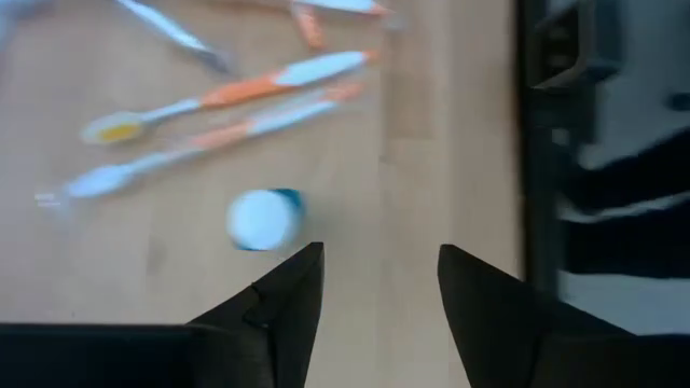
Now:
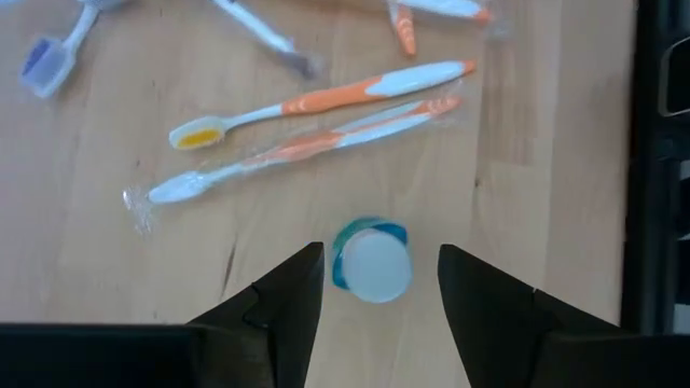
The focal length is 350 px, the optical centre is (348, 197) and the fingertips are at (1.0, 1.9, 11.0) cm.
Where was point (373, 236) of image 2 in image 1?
[259, 195]
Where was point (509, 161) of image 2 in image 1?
[410, 136]
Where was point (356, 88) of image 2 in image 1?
[265, 80]
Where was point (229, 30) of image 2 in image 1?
[139, 31]
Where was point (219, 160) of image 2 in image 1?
[137, 152]
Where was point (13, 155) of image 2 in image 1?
out of view
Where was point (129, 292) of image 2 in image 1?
[52, 288]
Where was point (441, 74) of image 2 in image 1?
[343, 64]
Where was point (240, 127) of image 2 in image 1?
[157, 121]
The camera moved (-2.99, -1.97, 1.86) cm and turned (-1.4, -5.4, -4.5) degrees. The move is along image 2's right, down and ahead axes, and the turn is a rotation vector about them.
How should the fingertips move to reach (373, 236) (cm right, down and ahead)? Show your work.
Same point in image 1: (259, 195)
Lens distortion: small
Corrected for the turn = (259, 195) rotated by (1.4, 5.4, 4.5) degrees = (294, 181)
Disparity in x = 294 - 373 = -79 px
Pixels from centre = 294 - 348 = -54 px
Depth = (focal length * move right - pixels from centre * move ahead) / disparity = (350 * (-2.99) - (-54) * 1.86) / (-79) = (-1046.5 - (-100.44)) / (-79) = -946.06 / (-79) = 12.0 cm
Right of the camera = (x - centre x) * depth / focal length = (373 - 348) * 12.0 / 350 = 0.9 cm
Down from the camera = (y - centre y) * depth / focal length = (236 - 197) * 12.0 / 350 = 1.3 cm
Offset = (right, down, depth) - fingertips = (0.9, 1.3, 12.0) - (1.0, 1.9, 11.0) = (-0.1, -0.6, 1.0) cm
Is that point where the fingertips would close? maybe
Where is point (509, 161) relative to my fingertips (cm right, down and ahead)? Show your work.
Same point in image 1: (410, 136)
Lens distortion: small
Corrected for the turn = (410, 136) rotated by (1.4, 5.4, 4.5) degrees = (450, 132)
Disparity in x = 450 - 509 = -59 px
Pixels from centre = 450 - 348 = 102 px
Depth = (focal length * move right - pixels from centre * move ahead) / disparity = (350 * (-2.99) - 102 * 1.86) / (-59) = (-1046.5 - 189.72) / (-59) = -1236.22 / (-59) = 21.0 cm
Right of the camera = (x - centre x) * depth / focal length = (509 - 348) * 21.0 / 350 = 9.7 cm
Down from the camera = (y - centre y) * depth / focal length = (161 - 197) * 21.0 / 350 = -2.2 cm
Offset = (right, down, depth) - fingertips = (9.7, -2.2, 21.0) - (1.0, 1.9, 11.0) = (8.7, -4.1, 10.0) cm
Is that point where the fingertips would close? no
